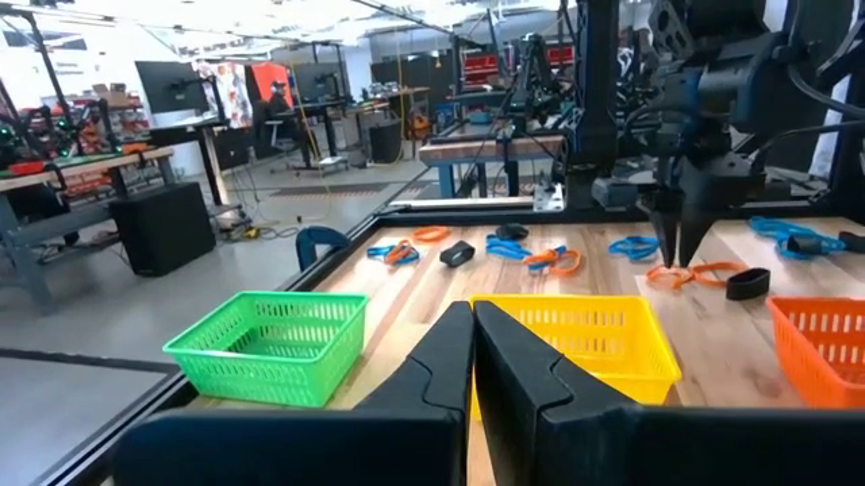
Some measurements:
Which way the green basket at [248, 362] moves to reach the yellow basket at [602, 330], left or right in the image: right.
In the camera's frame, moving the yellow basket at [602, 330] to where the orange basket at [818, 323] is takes 5.5 inches right, 0.6 inches up and 2.3 inches back.
